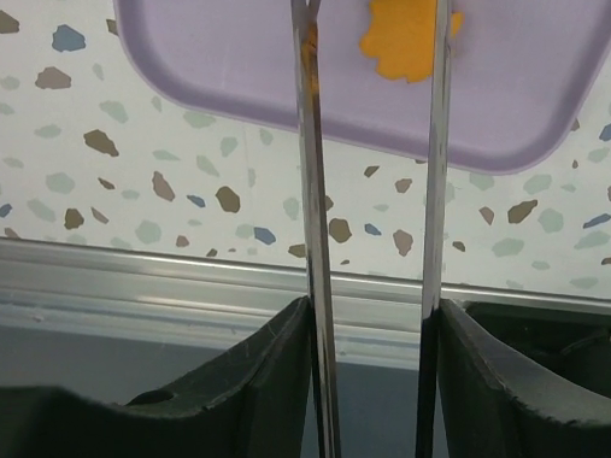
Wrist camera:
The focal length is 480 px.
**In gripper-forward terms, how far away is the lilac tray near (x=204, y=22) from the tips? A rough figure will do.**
About 15 cm.

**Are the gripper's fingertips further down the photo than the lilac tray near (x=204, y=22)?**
Yes.

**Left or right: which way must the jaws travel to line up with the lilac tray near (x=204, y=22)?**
Left.

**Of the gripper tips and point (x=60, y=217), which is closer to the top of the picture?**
Point (x=60, y=217).

